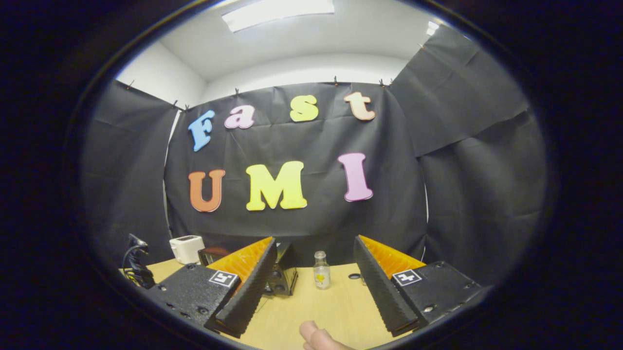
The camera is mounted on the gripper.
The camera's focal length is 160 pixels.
Estimate the camera's range to the point at 341,194.
83 cm, roughly.

Looking at this photo, would you say the point at 299,68 is nearer to the camera than the point at 206,207?
no

depth of the point at 345,73
It's 128 cm away.

I want to know how far the point at 440,187 is from the point at 344,78.
I'd say 117 cm.

How far is the point at 345,73 located from the point at 299,68?
Estimated: 55 cm.

How far apart, point to point, are the point at 206,207 and the point at 341,194?
Roughly 83 cm in a straight line.

If you measured from the camera, would the point at 344,78 or the point at 440,187 be closer?
I'd say the point at 440,187.

Camera-to-point at 313,67 range?
Close to 136 cm.

